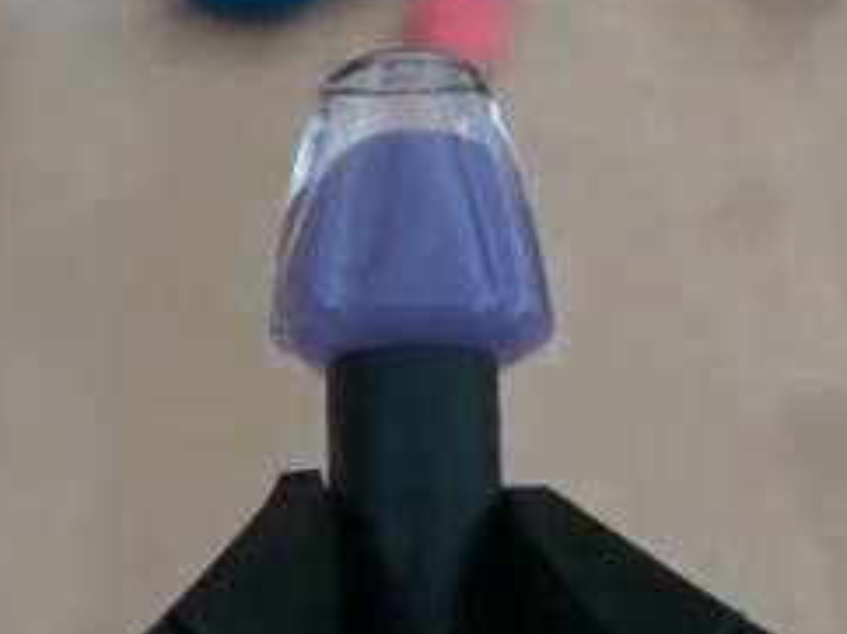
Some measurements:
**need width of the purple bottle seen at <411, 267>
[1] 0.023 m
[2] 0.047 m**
1

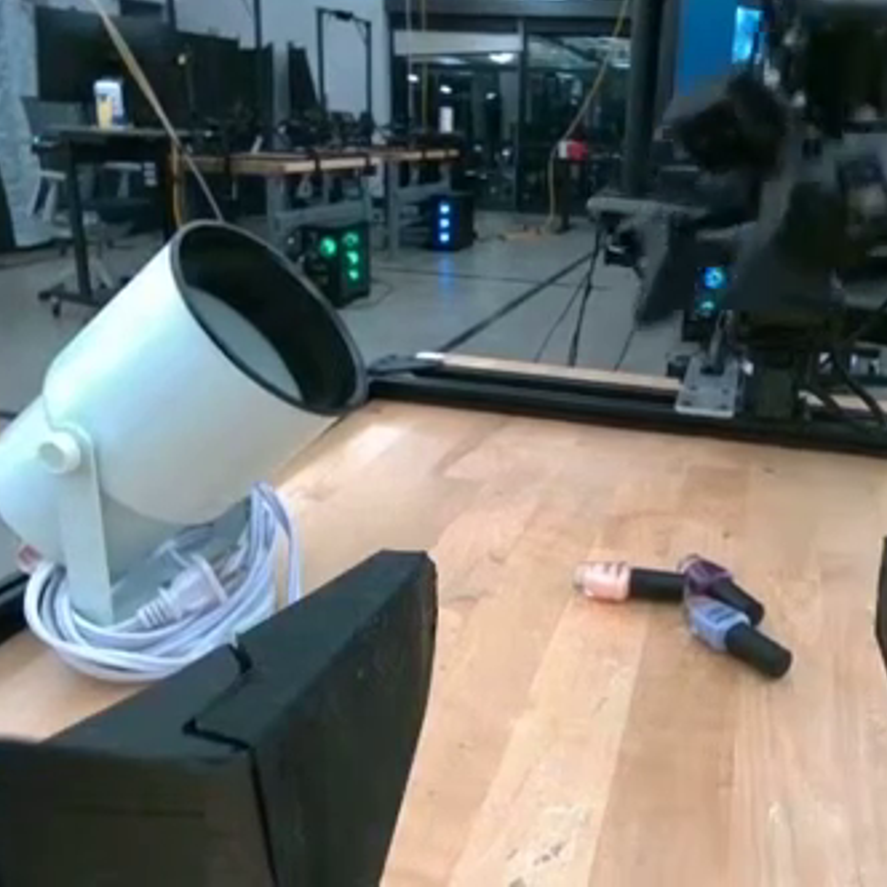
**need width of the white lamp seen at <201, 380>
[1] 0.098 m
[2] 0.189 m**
1

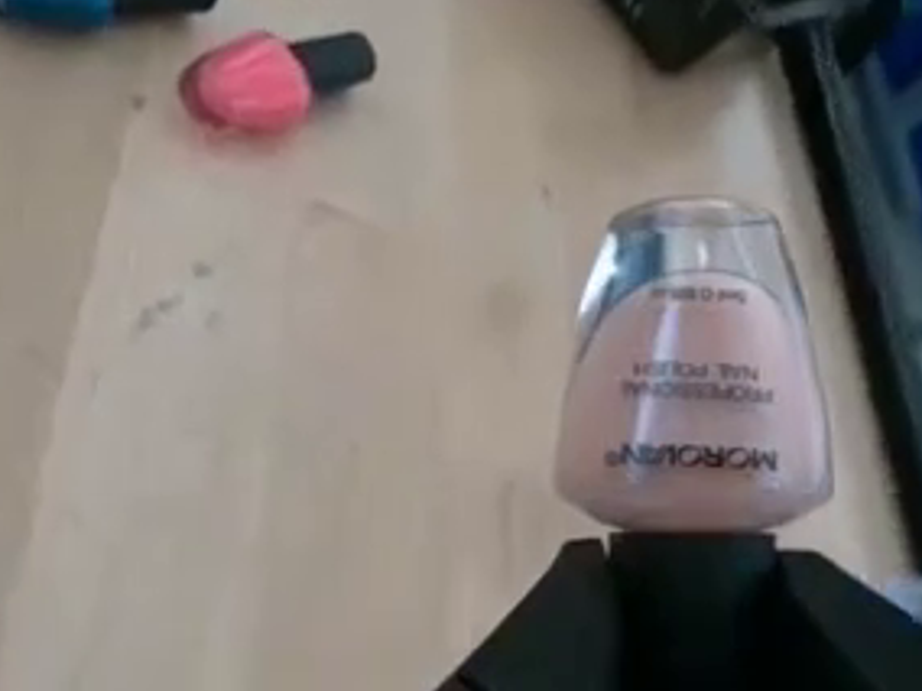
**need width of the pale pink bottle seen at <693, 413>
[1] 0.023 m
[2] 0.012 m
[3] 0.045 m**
1

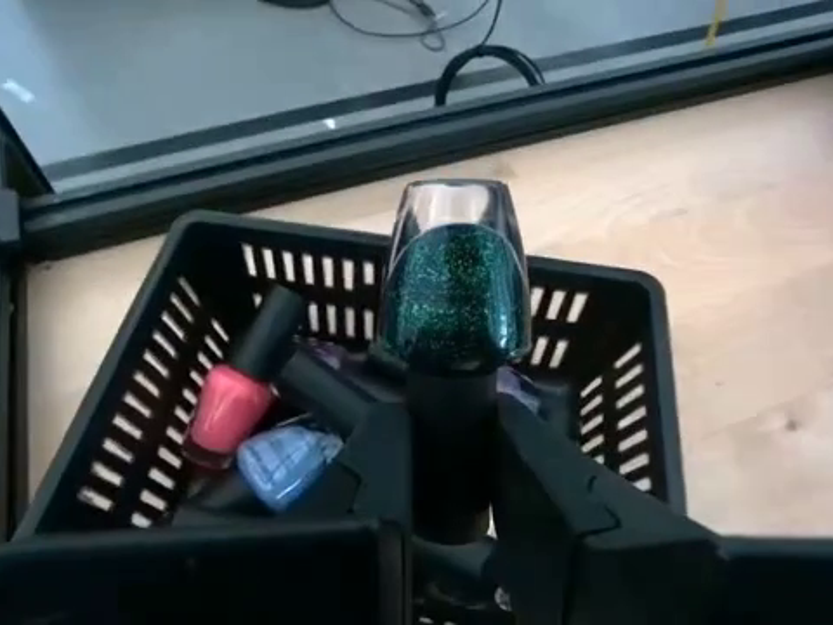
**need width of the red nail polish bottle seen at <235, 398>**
0.018 m

